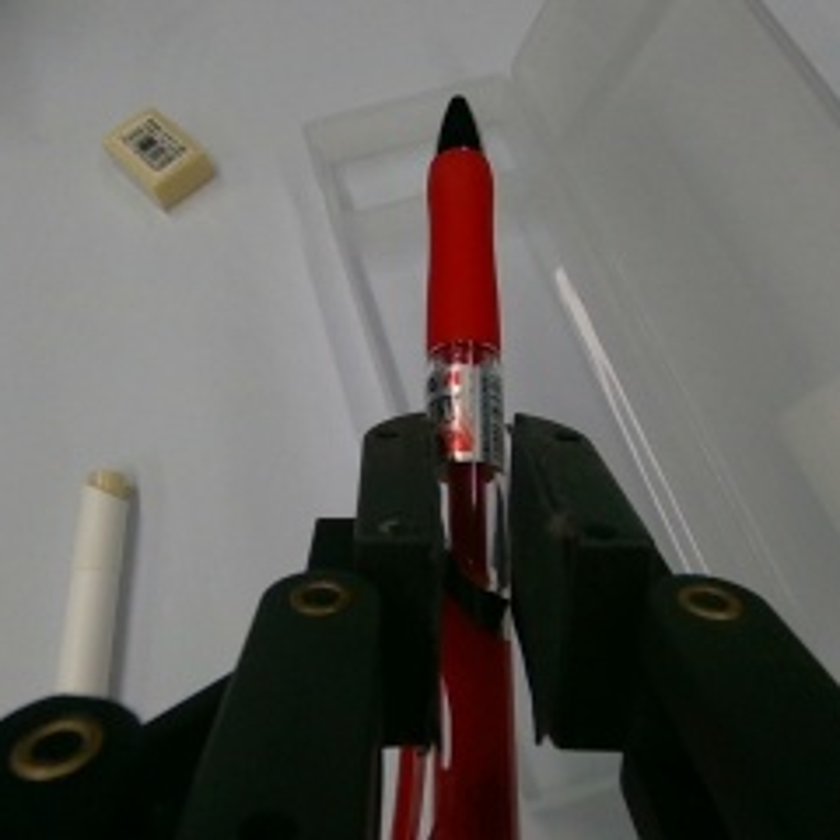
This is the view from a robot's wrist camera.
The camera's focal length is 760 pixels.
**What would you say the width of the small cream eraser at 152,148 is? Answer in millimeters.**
Approximately 34 mm.

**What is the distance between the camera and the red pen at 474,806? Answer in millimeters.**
78 mm, roughly.

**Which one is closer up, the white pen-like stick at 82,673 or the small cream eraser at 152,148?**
Pretty sure it's the white pen-like stick.

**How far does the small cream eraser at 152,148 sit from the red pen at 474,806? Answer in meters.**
Estimated: 0.239 m.

